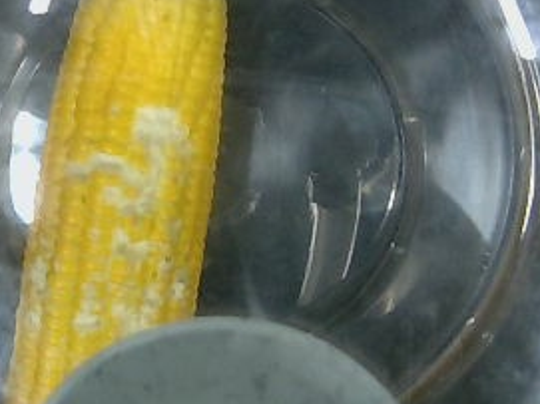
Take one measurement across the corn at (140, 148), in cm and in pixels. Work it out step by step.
Physical span ~ 4.4 cm
Edges: (48, 134), (213, 160)
Apparent span = sqrt((213 - 48)**2 + (160 - 134)**2) = 167 px
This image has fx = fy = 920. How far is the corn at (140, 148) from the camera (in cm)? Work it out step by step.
Distance = focal length * physical span / apparent span = 920 * 4.4 / 167 = 24.2 cm
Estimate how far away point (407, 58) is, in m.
0.278
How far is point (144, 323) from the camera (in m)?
0.244
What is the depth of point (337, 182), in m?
0.293
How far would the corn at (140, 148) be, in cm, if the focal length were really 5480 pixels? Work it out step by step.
Distance = focal length * physical span / apparent span = 5480 * 4.4 / 167 = 144.4 cm
